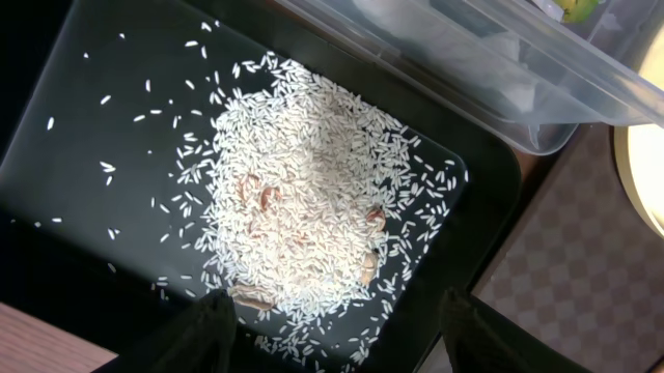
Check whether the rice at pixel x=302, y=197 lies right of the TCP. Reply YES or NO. NO
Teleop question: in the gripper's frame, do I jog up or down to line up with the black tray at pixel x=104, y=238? down
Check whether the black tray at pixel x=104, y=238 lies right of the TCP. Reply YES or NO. NO
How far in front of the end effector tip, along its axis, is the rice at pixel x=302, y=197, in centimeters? 10.4 cm
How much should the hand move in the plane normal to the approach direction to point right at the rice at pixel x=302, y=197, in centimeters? 1.8 cm left and 2.0 cm down
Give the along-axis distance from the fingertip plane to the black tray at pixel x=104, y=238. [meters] 0.095 m
